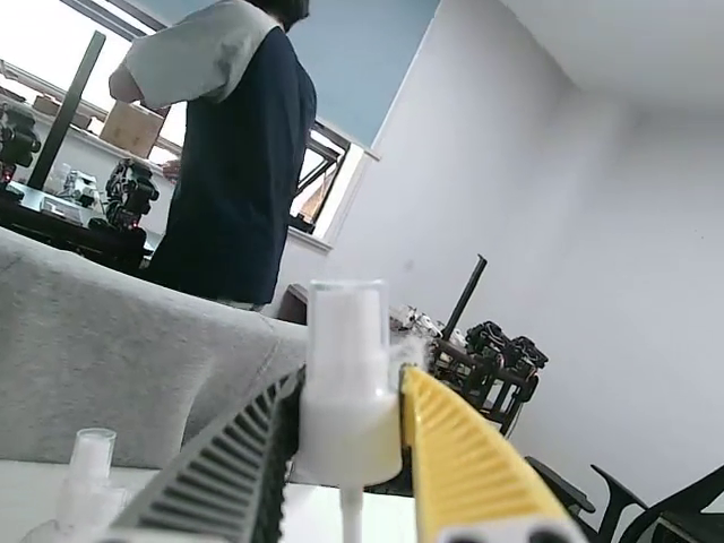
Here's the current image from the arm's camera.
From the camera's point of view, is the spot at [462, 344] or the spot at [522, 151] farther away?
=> The spot at [522, 151].
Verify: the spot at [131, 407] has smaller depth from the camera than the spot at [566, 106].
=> Yes.
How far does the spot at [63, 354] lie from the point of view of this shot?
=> 0.43 m.
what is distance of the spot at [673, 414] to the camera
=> 1.82 m.
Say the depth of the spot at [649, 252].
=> 2.10 m.
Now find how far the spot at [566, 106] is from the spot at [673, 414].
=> 1.49 m.
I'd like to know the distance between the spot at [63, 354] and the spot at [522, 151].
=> 2.34 m.
